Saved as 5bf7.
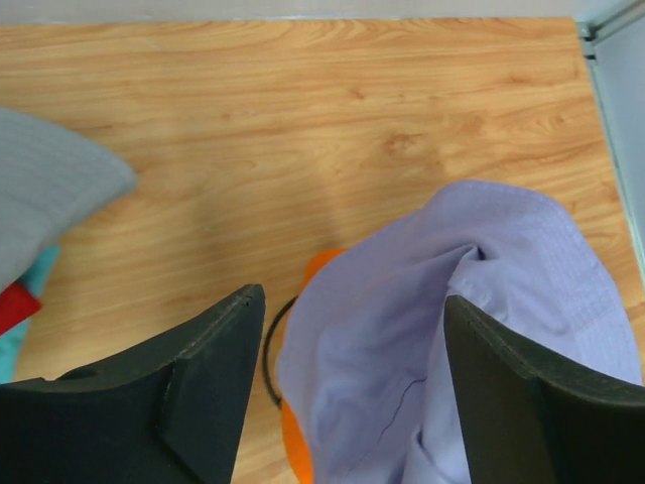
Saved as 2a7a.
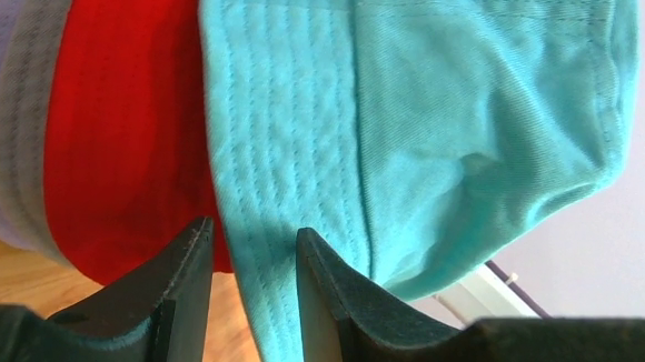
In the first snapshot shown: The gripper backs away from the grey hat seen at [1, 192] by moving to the right.
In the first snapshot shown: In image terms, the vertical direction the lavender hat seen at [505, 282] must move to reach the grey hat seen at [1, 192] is up.
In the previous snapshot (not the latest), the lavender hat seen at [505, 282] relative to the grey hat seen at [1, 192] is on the right.
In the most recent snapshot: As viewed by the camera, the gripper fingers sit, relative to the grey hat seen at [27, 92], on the right.
